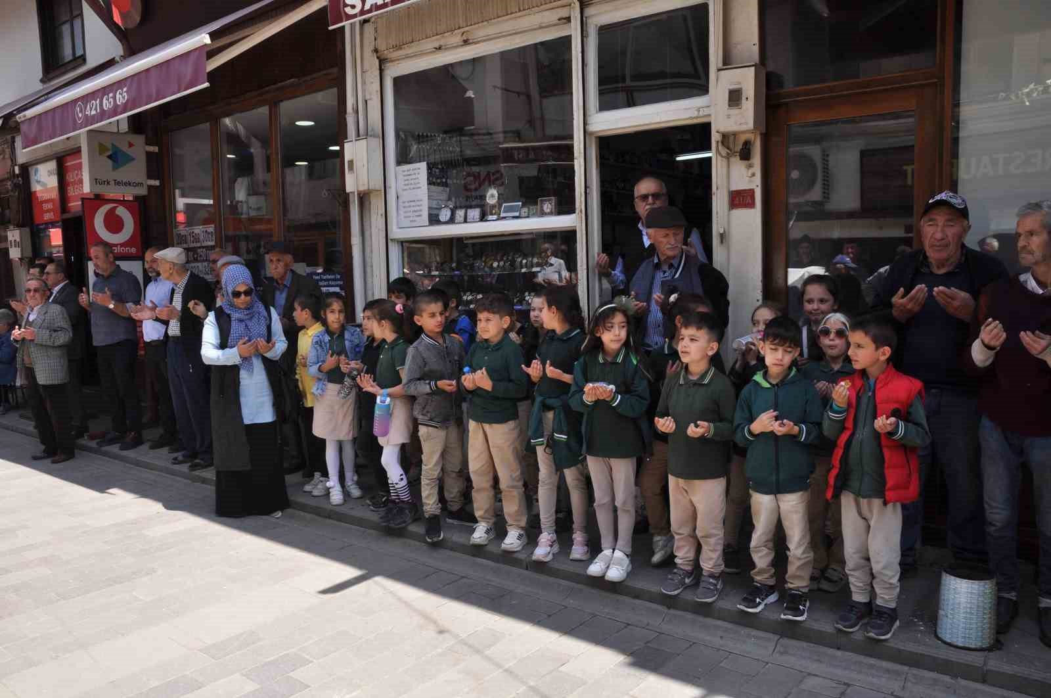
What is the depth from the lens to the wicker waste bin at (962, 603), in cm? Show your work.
Opposite edges: (966, 567), (966, 650)
True size parallel to the image plane ≈ 37.0 cm
Apparent size = 650 − 567 = 83 px
Focal length ≈ 800 px
Depth = focal length × true size / apparent size = 800 × 37.0 / 83 = 356.6 cm
